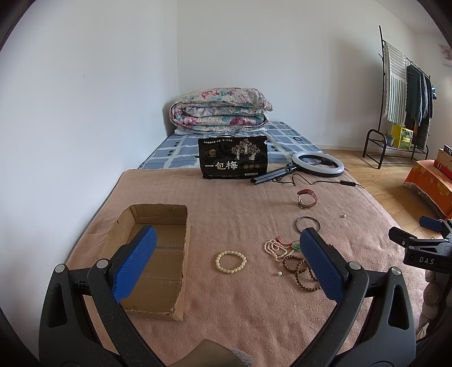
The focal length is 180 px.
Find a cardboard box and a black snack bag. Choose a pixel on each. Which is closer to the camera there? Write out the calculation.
Cardboard box: at (159, 291), depth ≈ 25.8 cm
Black snack bag: at (225, 157), depth ≈ 59.5 cm
Compare the depths: 25.8 < 59.5
Closer: cardboard box
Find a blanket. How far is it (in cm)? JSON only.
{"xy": [223, 110], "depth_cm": 118.0}
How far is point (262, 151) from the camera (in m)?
0.585
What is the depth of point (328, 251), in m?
0.076
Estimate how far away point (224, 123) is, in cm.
121.7
